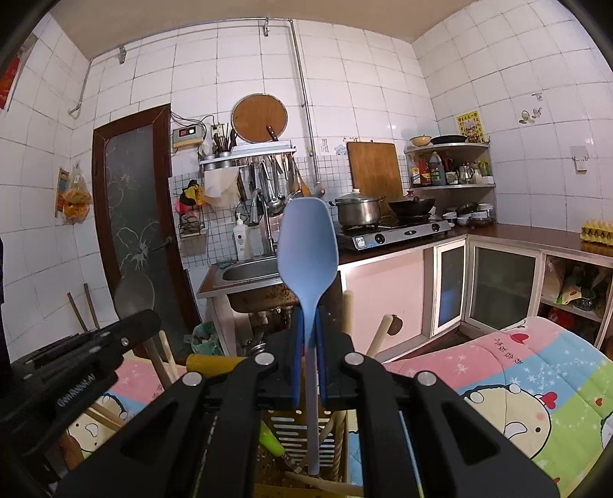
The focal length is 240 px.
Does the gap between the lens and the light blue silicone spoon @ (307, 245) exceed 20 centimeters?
no

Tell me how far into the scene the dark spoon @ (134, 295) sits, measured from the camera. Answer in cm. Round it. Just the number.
13

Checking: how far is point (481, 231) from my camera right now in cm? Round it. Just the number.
124

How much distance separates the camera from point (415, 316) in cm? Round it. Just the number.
130

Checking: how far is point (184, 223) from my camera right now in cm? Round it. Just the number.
117

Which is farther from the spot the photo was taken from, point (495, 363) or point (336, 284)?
point (336, 284)

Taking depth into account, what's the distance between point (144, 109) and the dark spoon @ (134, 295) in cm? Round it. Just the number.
171

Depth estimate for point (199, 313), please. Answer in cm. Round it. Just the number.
142

